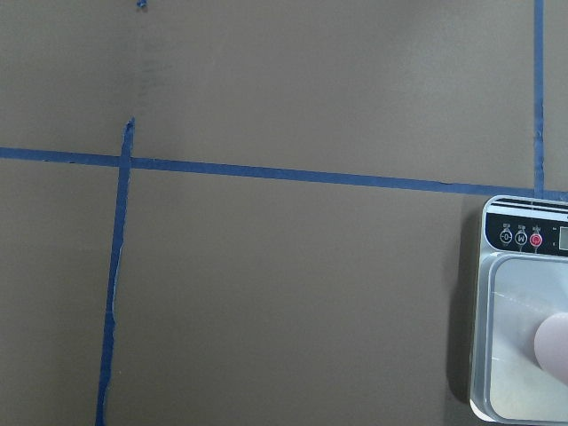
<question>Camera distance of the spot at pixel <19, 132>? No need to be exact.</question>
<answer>38cm.</answer>
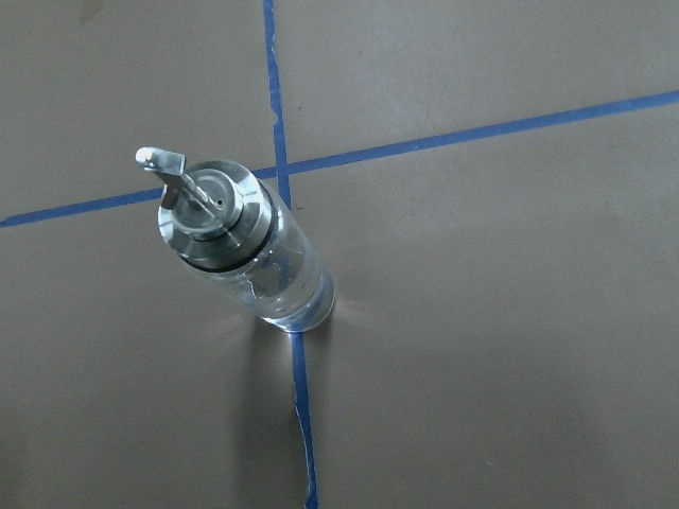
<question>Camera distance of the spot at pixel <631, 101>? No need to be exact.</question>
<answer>39cm.</answer>
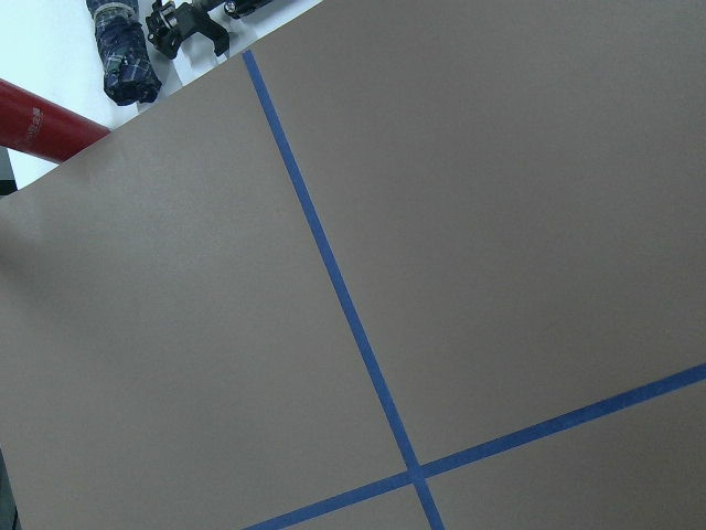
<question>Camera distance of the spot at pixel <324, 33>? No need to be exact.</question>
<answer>46cm.</answer>
